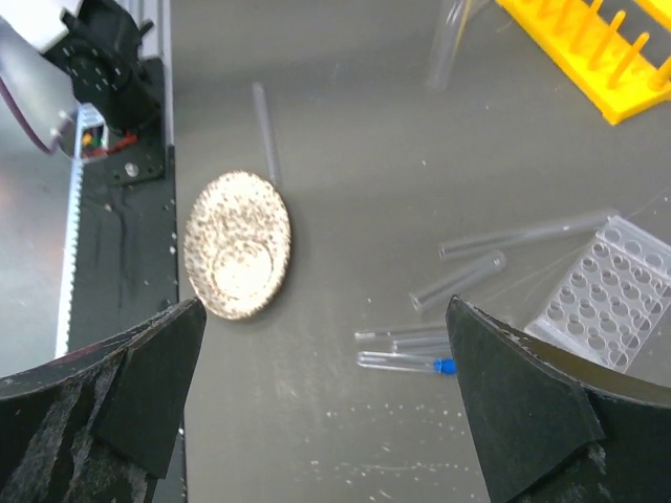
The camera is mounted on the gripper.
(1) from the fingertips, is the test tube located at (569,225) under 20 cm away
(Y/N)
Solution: N
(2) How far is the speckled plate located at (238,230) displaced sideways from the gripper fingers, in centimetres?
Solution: My estimate is 10.0 cm left.
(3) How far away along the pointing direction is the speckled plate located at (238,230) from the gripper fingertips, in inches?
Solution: Something like 8.8 in.
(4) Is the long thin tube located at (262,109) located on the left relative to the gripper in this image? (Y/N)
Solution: Y
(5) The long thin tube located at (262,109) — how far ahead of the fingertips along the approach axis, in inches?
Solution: It's 15.2 in.
